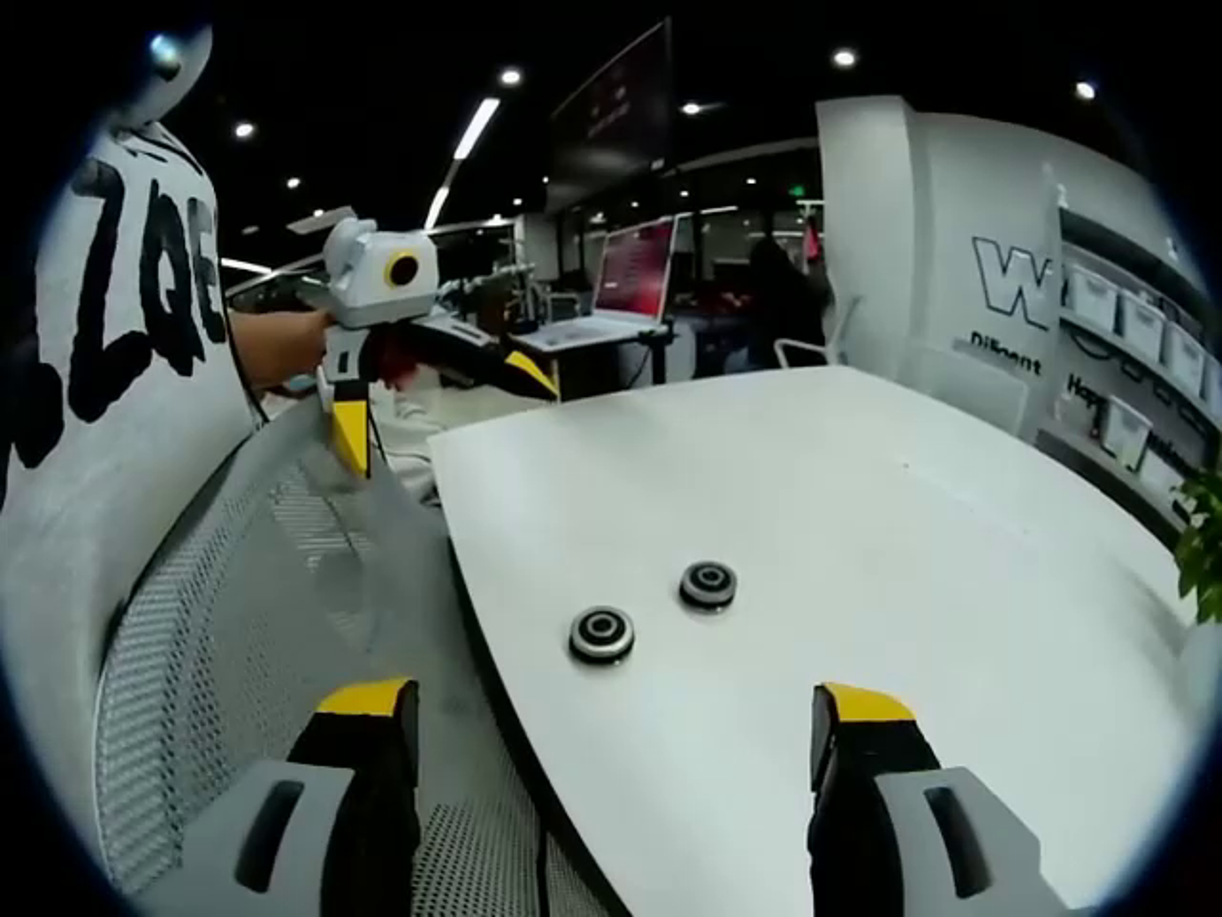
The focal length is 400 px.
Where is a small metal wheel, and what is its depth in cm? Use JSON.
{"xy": [600, 639], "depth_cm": 24.6}
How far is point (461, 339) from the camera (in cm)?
26.7
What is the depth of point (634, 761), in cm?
18.8
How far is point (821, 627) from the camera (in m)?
0.263
